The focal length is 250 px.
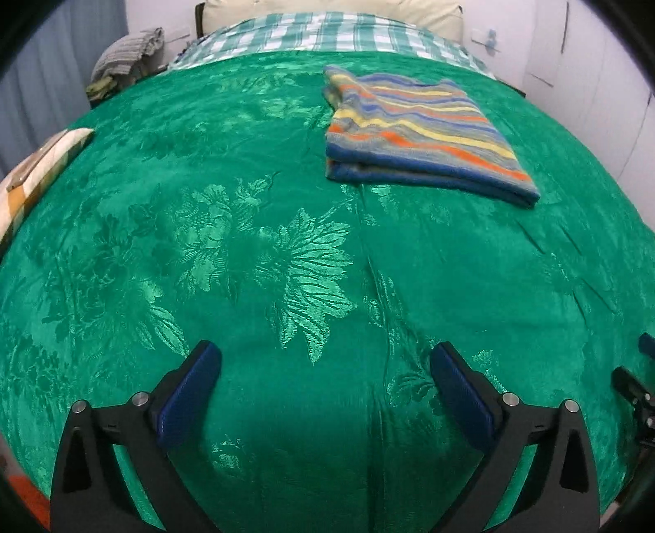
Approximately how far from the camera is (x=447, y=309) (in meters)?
0.11

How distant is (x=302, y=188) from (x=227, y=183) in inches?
2.09

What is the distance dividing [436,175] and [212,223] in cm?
15.1

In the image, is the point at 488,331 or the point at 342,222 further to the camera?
the point at 342,222

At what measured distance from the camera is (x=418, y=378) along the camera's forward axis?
0.09m

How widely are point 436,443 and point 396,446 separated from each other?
0.02 m

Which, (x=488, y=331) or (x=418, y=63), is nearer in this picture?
(x=488, y=331)

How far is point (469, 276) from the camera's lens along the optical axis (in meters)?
0.12

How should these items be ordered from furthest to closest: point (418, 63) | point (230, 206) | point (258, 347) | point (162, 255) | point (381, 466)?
point (418, 63) > point (230, 206) > point (162, 255) > point (258, 347) > point (381, 466)

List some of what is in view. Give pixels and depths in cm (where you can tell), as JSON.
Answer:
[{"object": "green bedspread", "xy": [253, 254], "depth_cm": 12.4}, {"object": "folded striped garment", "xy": [413, 135], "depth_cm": 17.4}, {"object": "checked sheet", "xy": [327, 38]}, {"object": "cream pillow", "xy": [327, 8]}]

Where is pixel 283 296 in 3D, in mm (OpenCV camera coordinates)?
(-19, 13, 111)

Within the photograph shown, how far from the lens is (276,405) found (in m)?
0.08

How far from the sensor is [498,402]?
0.196ft

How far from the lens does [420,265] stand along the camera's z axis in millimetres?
122

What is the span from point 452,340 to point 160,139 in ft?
1.05

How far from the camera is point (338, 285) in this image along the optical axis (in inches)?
4.52

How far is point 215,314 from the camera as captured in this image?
0.10m

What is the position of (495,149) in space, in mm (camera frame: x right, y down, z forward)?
(154, -108, 177)
